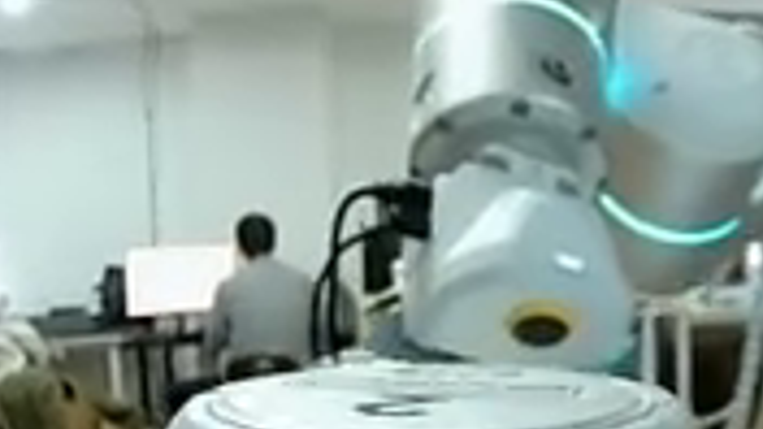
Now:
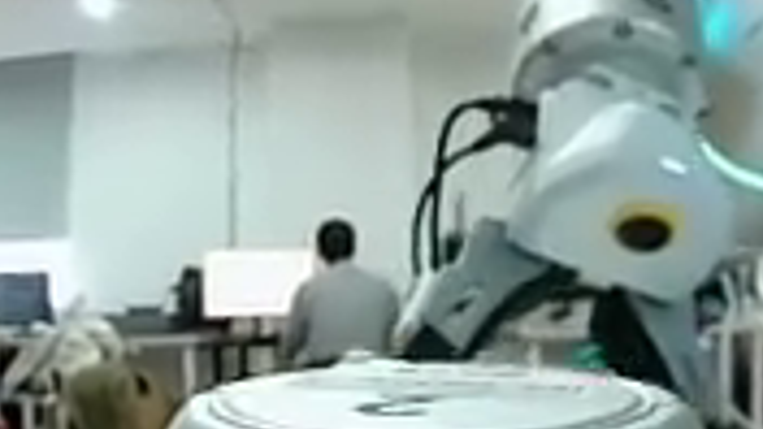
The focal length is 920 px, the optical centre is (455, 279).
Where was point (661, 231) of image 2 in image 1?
[557, 328]
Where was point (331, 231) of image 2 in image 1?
[251, 226]
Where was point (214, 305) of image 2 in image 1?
[137, 304]
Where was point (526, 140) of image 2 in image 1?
[420, 230]
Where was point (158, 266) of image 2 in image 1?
[80, 265]
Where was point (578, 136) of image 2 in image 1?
[473, 229]
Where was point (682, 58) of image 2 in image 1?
[582, 130]
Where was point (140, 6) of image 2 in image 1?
[56, 3]
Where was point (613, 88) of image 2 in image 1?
[509, 170]
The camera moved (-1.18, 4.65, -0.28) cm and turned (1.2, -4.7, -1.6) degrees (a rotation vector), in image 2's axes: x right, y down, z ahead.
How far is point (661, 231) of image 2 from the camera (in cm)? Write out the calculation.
Match in image 1: (557, 328)
Lens distortion: small
Corrected for the turn = (557, 328) rotated by (-1.2, 4.7, 1.6) degrees = (633, 352)
Shift in y = 352 − 231 = 121 px
Pixels from centre = 352 − 279 = 73 px
Depth = (focal length × move down − pixels from centre × move ahead) / shift = (920 × 4.65 − 73 × (-0.28)) / 121 = (4278 − (-20.44)) / 121 = 4298.44 / 121 = 35.5 cm
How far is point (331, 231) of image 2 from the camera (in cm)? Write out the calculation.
Match in image 1: (251, 226)
Lens distortion: small
Corrected for the turn = (251, 226) rotated by (-1.2, 4.7, 1.6) degrees = (330, 241)
Shift in y = 241 − 231 = 10 px
Pixels from centre = 241 − 279 = -38 px
Depth = (focal length × move down − pixels from centre × move ahead) / shift = (920 × 4.65 − (-38) × (-0.28)) / 10 = (4278 − 10.64) / 10 = 4267.36 / 10 = 426.7 cm
